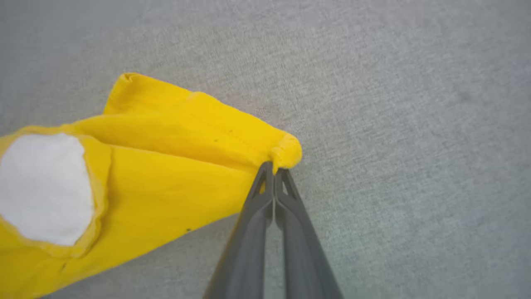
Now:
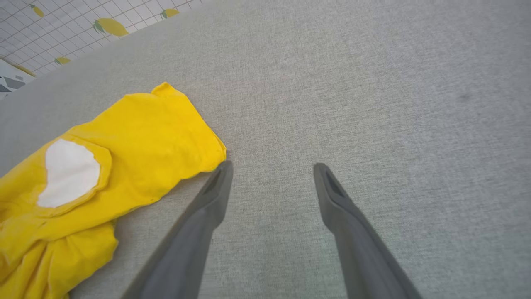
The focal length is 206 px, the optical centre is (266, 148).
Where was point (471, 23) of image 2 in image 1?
out of view
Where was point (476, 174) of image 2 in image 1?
[352, 126]
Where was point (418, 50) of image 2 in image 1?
out of view
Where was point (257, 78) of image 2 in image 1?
[118, 39]
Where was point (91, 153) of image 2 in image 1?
moved
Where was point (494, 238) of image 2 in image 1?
[368, 193]
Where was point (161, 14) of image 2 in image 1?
out of view
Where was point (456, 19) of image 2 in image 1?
out of view
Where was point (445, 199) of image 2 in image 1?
[320, 159]
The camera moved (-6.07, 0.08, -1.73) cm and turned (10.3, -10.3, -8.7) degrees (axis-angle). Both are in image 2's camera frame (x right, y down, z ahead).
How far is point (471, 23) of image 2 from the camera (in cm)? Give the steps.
In image 1: out of view, so can't triangulate
Estimated depth ~ 16.6 cm
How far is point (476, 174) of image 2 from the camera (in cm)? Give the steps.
In image 1: (352, 126)
Lens distortion: too large to triangulate
Estimated depth ~ 12.3 cm
